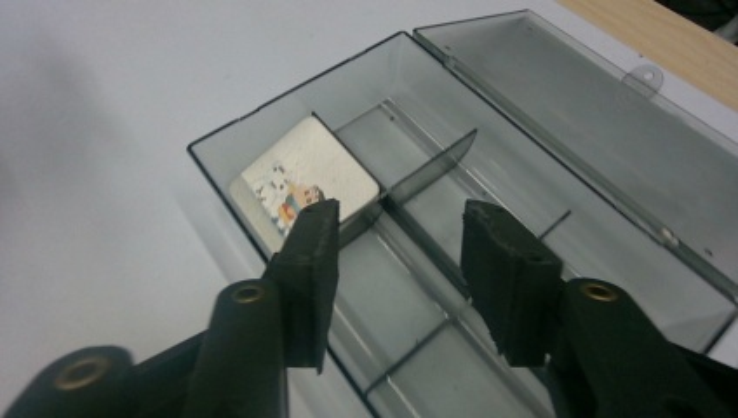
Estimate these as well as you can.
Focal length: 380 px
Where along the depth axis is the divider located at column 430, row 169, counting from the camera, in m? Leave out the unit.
0.186
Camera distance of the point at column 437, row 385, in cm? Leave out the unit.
15.6
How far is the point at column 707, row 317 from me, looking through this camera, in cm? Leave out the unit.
17.0
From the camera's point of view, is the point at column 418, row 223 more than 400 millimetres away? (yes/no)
No.
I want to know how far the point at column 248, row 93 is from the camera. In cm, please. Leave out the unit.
23.2
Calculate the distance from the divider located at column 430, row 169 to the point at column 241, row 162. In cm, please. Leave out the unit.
9.2
